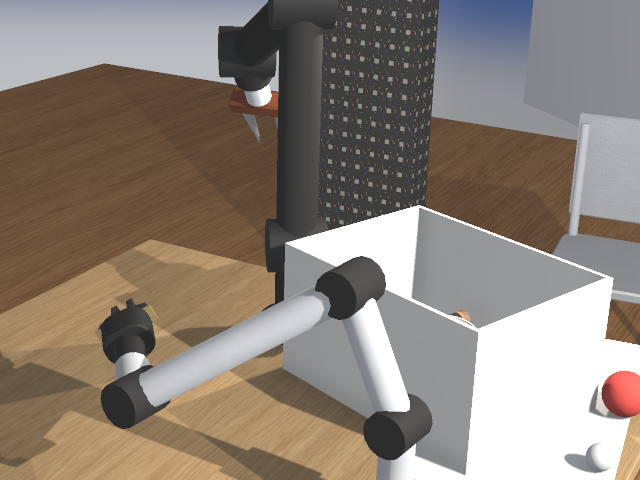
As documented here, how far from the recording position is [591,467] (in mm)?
1541

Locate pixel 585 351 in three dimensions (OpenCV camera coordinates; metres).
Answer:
(0.395, 0.166, 1.645)

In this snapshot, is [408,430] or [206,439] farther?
[206,439]

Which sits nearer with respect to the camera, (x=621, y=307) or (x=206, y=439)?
(x=206, y=439)

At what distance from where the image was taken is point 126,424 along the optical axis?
55.27 inches

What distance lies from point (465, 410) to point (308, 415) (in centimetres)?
27.5

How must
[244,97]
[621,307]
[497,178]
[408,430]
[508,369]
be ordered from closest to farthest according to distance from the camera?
1. [408,430]
2. [508,369]
3. [244,97]
4. [621,307]
5. [497,178]

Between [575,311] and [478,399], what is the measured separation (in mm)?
214

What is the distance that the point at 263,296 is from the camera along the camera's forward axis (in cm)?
207.3

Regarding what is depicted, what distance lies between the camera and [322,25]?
1722mm

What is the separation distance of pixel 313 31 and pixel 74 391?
672mm

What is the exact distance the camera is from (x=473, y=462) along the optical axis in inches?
60.36

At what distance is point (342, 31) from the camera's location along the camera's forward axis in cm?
404.5

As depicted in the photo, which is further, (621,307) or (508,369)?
(621,307)

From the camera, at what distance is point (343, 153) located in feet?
13.783

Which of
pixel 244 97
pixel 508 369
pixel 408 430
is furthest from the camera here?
pixel 244 97

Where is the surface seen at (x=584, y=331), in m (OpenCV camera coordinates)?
(0.389, 0.135, 1.626)

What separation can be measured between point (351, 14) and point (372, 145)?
0.487m

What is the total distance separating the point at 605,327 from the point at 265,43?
720mm

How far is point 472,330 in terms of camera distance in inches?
57.39

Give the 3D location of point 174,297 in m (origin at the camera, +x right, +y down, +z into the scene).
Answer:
(-0.271, 0.107, 2.057)

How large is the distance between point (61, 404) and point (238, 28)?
29.05 inches

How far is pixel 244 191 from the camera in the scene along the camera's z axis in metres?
5.193
